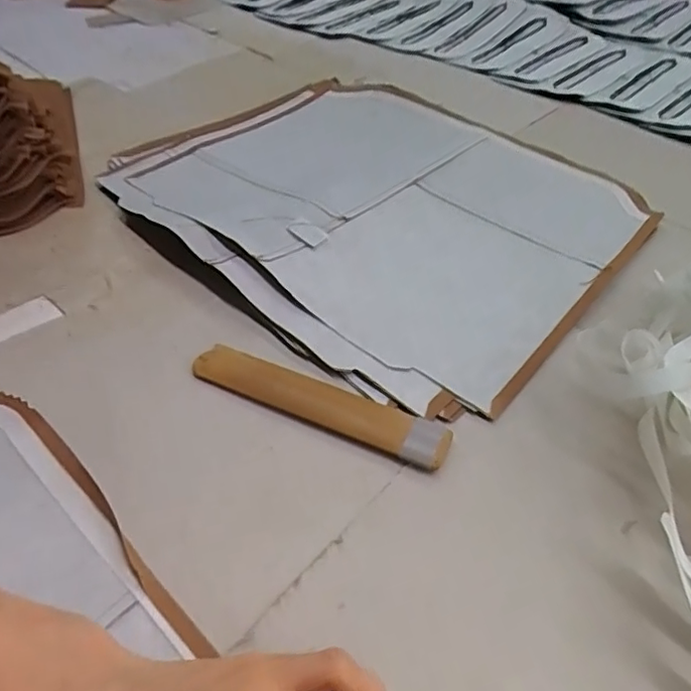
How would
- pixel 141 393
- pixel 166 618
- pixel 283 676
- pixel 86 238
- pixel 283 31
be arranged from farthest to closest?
pixel 283 31 > pixel 86 238 > pixel 141 393 > pixel 166 618 > pixel 283 676

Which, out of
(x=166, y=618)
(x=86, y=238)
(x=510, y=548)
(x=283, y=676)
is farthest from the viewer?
(x=86, y=238)

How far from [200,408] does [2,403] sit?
12.1 centimetres

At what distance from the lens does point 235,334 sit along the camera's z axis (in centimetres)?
40.5

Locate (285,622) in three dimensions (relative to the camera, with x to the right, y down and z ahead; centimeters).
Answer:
(-2.8, 13.0, 27.3)

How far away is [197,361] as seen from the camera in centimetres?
38.6

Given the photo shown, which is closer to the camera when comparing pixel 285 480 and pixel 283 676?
pixel 283 676

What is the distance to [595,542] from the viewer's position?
0.301 m

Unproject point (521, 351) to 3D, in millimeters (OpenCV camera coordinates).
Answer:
(119, 4, 391)

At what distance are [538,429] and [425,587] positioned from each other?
0.405 ft

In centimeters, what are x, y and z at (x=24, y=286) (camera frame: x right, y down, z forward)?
(-24.9, -4.6, 45.0)

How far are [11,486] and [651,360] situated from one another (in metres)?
0.357

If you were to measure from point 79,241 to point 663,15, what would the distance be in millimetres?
903

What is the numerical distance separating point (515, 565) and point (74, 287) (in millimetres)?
361

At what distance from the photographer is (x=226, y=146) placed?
0.617 m

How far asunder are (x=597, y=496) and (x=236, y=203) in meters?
0.358

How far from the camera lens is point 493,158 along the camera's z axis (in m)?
0.574

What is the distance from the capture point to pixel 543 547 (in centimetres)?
30.1

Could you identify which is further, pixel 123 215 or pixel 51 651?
pixel 123 215

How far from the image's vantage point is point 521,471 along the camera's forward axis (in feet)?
1.095

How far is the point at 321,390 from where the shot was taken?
37.4cm

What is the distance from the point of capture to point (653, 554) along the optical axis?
29.6cm
